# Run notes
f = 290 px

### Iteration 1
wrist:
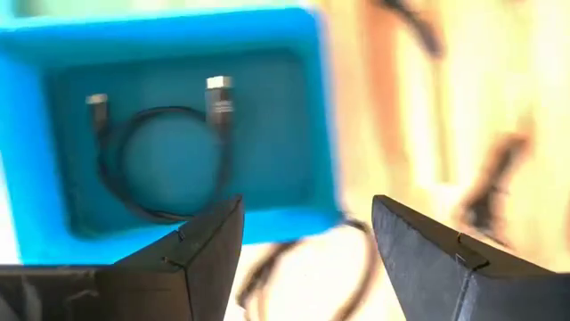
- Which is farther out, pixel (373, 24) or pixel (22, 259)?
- Pixel (373, 24), it's more distant.
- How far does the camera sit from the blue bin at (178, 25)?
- The camera is 23.0 cm from the blue bin at (178, 25).

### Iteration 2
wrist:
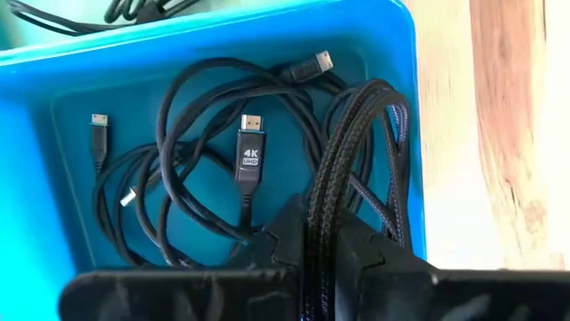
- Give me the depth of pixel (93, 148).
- It's roughly 21.6 cm from the lens.
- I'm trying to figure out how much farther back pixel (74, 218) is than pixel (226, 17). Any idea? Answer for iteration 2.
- That's about 9.7 cm.
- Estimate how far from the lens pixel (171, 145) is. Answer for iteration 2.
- Looks like 17.4 cm.
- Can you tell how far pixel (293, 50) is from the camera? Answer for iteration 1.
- 29.3 cm or so.
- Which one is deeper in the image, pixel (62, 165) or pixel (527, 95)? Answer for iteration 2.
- The farther one is pixel (62, 165).
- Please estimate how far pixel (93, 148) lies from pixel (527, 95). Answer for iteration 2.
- roughly 30.9 cm
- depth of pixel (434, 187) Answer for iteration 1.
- 32.4 cm.
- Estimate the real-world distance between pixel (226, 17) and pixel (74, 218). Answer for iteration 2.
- Roughly 20.7 cm.
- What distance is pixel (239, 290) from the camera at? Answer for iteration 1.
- Estimated at 30.8 cm.
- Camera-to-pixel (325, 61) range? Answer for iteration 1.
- The camera is 23.2 cm from pixel (325, 61).
